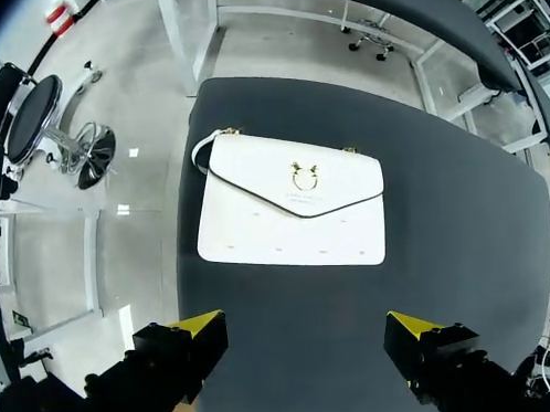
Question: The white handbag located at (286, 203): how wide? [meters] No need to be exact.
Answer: Around 0.13 meters

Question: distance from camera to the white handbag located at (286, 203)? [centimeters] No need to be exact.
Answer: Around 22 centimeters

